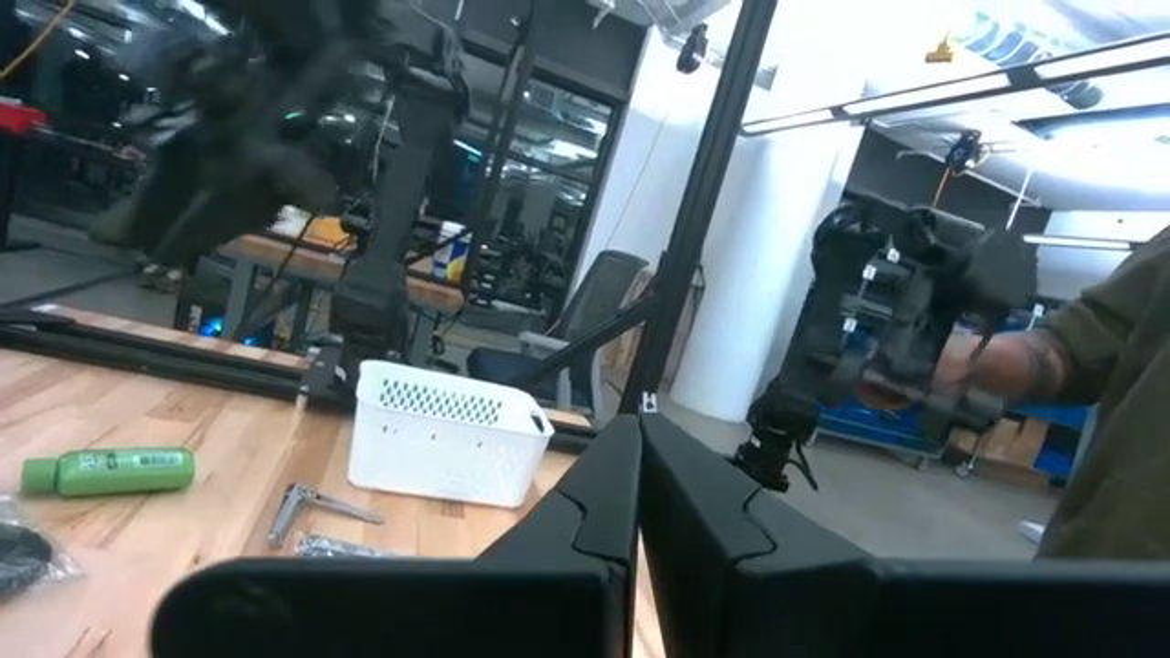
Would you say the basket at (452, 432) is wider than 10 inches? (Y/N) N
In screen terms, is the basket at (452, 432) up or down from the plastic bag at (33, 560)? Up
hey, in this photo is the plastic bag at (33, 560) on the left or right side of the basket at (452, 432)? Left
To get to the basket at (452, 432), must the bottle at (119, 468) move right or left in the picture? Right
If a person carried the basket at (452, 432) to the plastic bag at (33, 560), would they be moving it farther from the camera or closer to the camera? Closer
